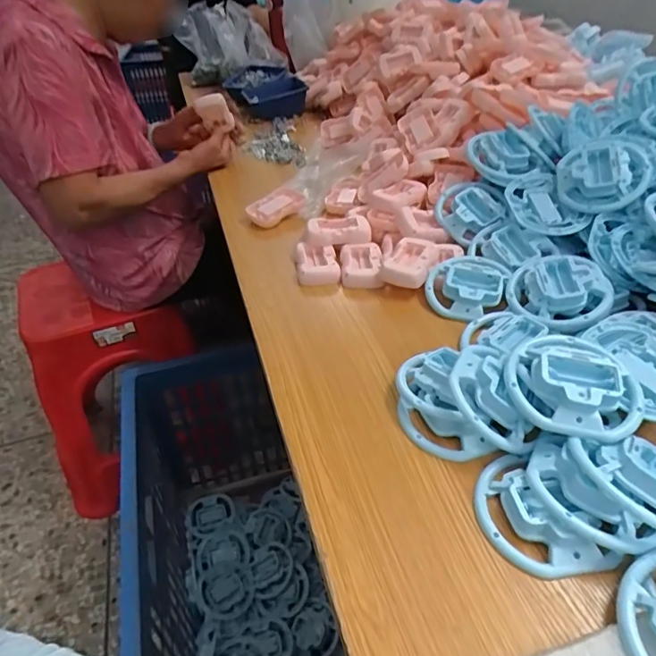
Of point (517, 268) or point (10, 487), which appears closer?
point (517, 268)

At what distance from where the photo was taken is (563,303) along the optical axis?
1.728 feet

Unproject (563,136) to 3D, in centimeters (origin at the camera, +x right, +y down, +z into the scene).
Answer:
(31.3, -25.5, 68.1)

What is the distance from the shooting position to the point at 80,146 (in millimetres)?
767

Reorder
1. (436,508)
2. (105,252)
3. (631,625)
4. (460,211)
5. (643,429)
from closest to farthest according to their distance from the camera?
(631,625), (436,508), (643,429), (460,211), (105,252)

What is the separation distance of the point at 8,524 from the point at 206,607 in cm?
55.2

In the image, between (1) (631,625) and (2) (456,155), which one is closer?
(1) (631,625)

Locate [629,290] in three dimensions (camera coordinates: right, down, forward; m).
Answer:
(0.329, -0.040, 0.559)

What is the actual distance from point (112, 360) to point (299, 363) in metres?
0.648

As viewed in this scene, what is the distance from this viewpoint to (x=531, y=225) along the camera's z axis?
0.613 meters

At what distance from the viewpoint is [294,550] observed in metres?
1.013

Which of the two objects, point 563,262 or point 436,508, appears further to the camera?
point 563,262

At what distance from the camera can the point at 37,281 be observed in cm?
107.6

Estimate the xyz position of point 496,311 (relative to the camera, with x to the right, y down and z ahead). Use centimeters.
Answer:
(18.4, -1.8, 56.1)

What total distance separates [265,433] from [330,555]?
2.748 feet

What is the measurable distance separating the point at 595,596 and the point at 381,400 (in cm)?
21.8

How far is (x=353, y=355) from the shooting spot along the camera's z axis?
52.6 centimetres

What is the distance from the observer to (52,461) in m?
1.277

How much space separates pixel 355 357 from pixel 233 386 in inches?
25.18

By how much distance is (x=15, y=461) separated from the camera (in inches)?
50.80

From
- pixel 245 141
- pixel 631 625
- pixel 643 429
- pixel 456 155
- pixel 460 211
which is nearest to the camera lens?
pixel 631 625

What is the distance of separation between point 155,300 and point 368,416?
25.40 inches

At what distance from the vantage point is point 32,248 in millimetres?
2108
